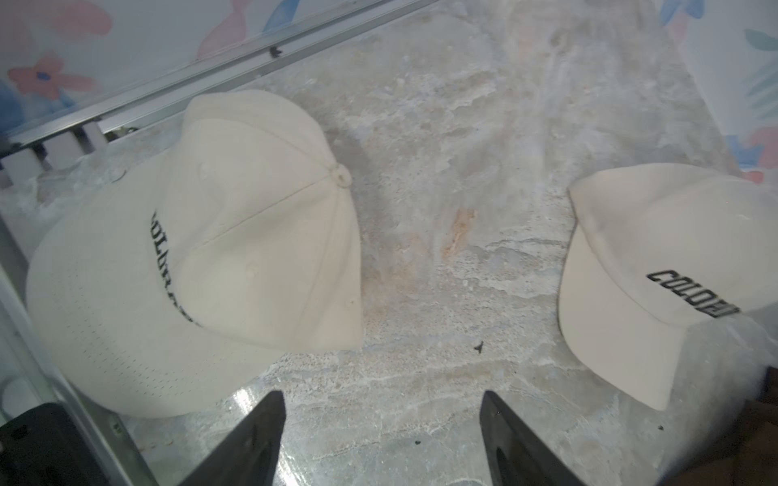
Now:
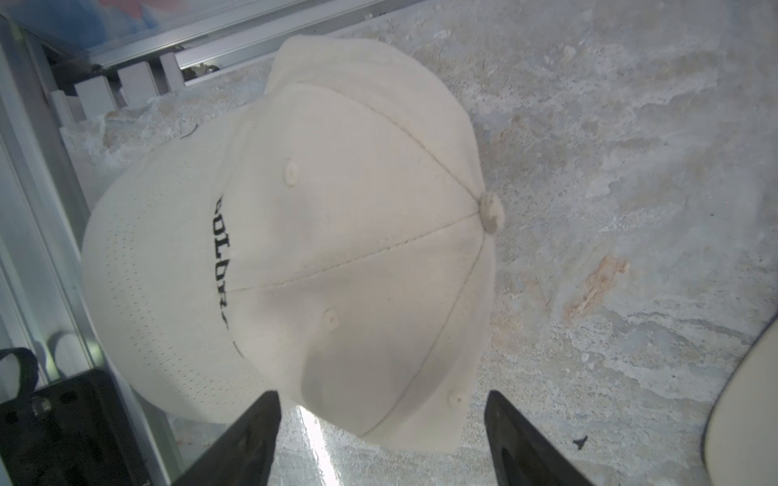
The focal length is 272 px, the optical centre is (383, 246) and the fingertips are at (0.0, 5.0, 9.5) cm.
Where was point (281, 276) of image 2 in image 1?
[207, 237]
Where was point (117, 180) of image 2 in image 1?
[54, 227]
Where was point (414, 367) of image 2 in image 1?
[311, 278]
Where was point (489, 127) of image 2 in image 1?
[358, 137]
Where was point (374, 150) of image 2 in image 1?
[260, 151]
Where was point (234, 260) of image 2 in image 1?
[172, 248]
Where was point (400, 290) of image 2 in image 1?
[294, 233]
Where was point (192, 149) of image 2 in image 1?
[124, 187]
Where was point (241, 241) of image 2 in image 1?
[175, 233]
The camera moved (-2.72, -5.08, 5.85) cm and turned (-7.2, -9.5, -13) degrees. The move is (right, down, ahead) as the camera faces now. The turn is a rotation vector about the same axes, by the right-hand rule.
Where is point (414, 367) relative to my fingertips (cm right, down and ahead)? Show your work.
Match in image 1: (311, 278)
Lens distortion: small
Corrected for the turn = (311, 278) rotated by (7.2, 9.5, 13) degrees = (356, 232)
Disparity in y = 232 - 367 = -135 px
Pixels from centre = 232 - 246 = -14 px
Depth = (focal length · move down - pixels from centre · move ahead) / disparity = (272 · (-5.08) - (-14) · 5.85) / (-135) = (-1381.76 - (-81.9)) / (-135) = -1299.86 / (-135) = 9.6 cm
Right of the camera ≈ 1.1 cm
Down from the camera ≈ 4.0 cm
Offset = (right, down, depth) - fingertips = (1.1, 4.0, 9.6) - (0.0, 5.0, 9.5) = (1.1, -1.0, 0.1) cm
Would the fingertips close on that exact spot? maybe
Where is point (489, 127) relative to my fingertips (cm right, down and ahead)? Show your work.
Match in image 1: (358, 137)
Lens distortion: small
Corrected for the turn = (358, 137) rotated by (7.2, 9.5, 13) degrees = (434, 97)
Disparity in x = 434 - 489 = -55 px
Pixels from centre = 434 - 383 = 51 px
Depth = (focal length · move right - pixels from centre · move ahead) / disparity = (272 · (-2.72) - 51 · 5.85) / (-55) = (-739.84 - 298.35) / (-55) = -1038.19 / (-55) = 18.9 cm
Right of the camera ≈ 7.3 cm
Down from the camera ≈ -7.8 cm
Offset = (right, down, depth) - fingertips = (7.3, -7.8, 18.9) - (0.0, 5.0, 9.5) = (7.3, -12.8, 9.4) cm
Would the fingertips close on that exact spot? no
